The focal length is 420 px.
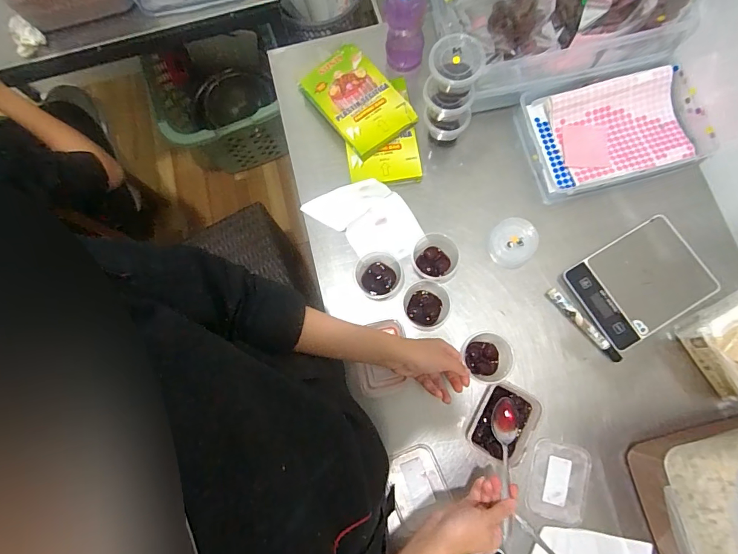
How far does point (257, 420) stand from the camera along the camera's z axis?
0.438 metres

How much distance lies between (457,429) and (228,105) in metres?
1.411

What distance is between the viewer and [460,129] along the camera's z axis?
0.684 m

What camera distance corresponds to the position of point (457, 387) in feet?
1.882

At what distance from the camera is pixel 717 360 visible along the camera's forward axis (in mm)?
573

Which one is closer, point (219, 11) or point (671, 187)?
point (671, 187)

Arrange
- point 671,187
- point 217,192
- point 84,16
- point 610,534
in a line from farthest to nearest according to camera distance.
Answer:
point 217,192 > point 84,16 > point 671,187 > point 610,534

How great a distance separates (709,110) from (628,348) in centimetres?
41.3

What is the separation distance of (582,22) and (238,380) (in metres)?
0.669

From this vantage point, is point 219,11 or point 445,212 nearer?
point 445,212

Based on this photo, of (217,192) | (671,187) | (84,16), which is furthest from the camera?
(217,192)

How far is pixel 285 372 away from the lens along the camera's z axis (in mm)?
471

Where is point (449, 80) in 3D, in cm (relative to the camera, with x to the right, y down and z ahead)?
(11.4, -27.5, 57.9)

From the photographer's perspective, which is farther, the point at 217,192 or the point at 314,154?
the point at 217,192

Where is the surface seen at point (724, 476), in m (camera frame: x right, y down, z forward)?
(0.377, 0.212, 0.430)

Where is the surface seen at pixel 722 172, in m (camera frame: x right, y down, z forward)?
(0.570, -0.169, 0.654)

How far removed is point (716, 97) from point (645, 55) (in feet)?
0.428

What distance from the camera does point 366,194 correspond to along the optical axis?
2.306 ft

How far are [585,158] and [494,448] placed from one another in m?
0.497

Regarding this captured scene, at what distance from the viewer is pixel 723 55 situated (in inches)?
25.53

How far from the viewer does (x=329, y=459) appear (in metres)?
0.430

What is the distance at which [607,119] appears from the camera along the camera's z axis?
71.1cm

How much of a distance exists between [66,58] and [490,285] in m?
0.929
